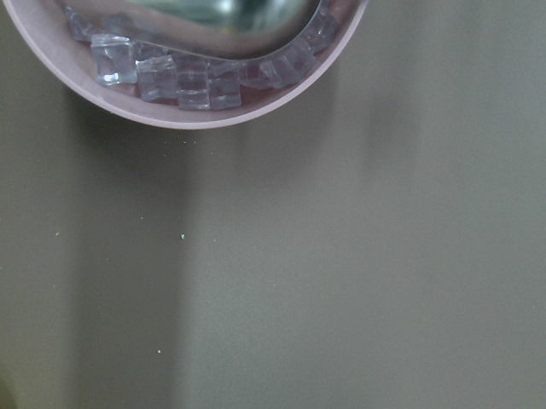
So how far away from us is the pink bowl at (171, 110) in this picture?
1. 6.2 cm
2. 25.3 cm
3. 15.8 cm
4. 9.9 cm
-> 2
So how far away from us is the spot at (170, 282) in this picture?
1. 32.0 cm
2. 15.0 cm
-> 1
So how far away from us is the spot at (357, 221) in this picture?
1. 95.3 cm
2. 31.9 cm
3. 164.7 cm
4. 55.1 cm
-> 2
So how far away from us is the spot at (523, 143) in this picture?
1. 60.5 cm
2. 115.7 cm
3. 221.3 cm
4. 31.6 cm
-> 4
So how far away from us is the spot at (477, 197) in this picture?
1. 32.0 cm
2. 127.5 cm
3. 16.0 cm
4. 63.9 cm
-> 1
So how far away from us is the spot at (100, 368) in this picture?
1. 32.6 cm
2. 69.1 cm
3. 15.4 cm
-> 1
